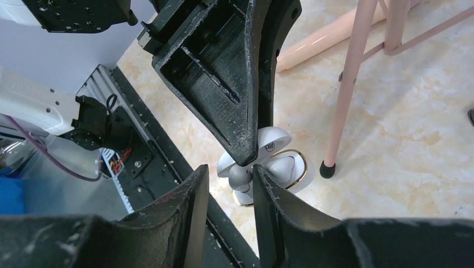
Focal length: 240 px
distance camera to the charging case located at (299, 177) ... 5.6 inches
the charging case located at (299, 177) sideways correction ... Right by 1.6 inches
